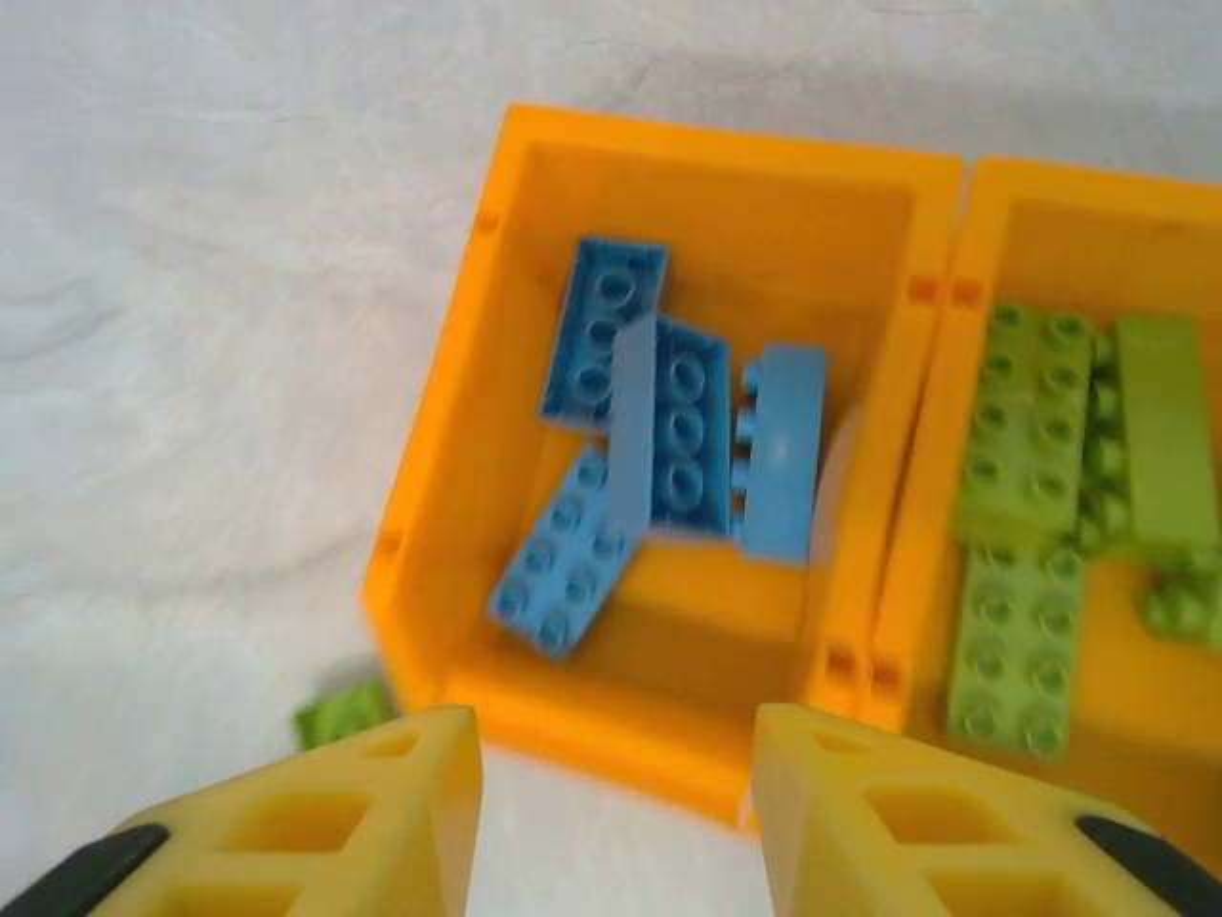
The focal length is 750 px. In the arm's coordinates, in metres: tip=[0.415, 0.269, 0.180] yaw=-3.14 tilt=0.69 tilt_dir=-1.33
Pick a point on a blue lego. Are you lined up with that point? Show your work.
Blue lego: at (617, 277)
Where the gripper would land if lowered straight down: (704, 667)
Gap right in the image ~ -0.022 m
Gap up in the image ~ 0.125 m
Image right, in the arm's axes = (cos(yaw), sin(yaw)) = (cos(-3.14), sin(-3.14)) = (-1.000, -0.002)
Image up, in the arm's axes = (-sin(yaw), cos(yaw)) = (0.002, -1.000)
Move = gap right * image right + gap up * image up = -0.022 * (-1.000, -0.002) + 0.125 * (0.002, -1.000) = (0.022, -0.125) m
Target = tip + move = (0.415, 0.269) + (0.022, -0.125) = (0.437, 0.144) m
Length of the move = sqrt(0.022**2 + (-0.125)**2) = 0.127 m
Lined up (within 0.02 m)? 0.127 >= 0.02, so no
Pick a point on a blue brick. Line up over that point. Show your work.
Blue brick: at (548, 597)
Where the gripper would land if lowered straight down: (704, 667)
Gap right in the image ~ -0.046 m
Gap up in the image ~ 0.023 m
Image right, in the arm's axes = (cos(yaw), sin(yaw)) = (cos(-3.14), sin(-3.14)) = (-1.000, -0.002)
Image up, in the arm's axes = (-sin(yaw), cos(yaw)) = (0.002, -1.000)
Move = gap right * image right + gap up * image up = -0.046 * (-1.000, -0.002) + 0.023 * (0.002, -1.000) = (0.046, -0.023) m
Target = tip + move = (0.415, 0.269) + (0.046, -0.023) = (0.461, 0.246) m
Length of the move = sqrt(0.046**2 + (-0.023)**2) = 0.051 m
Lined up already (within 0.02 m)? 0.051 >= 0.02, so no
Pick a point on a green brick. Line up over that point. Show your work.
Green brick: at (1020, 602)
Where the gripper would land if lowered straight down: (704, 667)
Gap right in the image ~ 0.093 m
Gap up in the image ~ 0.020 m
Image right, in the arm's axes = (cos(yaw), sin(yaw)) = (cos(-3.14), sin(-3.14)) = (-1.000, -0.002)
Image up, in the arm's axes = (-sin(yaw), cos(yaw)) = (0.002, -1.000)
Move = gap right * image right + gap up * image up = 0.093 * (-1.000, -0.002) + 0.020 * (0.002, -1.000) = (-0.093, -0.020) m
Target = tip + move = (0.415, 0.269) + (-0.093, -0.020) = (0.322, 0.249) m
Length of the move = sqrt((-0.093)**2 + (-0.020)**2) = 0.095 m
Lined up already (within 0.02 m)? 0.095 >= 0.02, so no
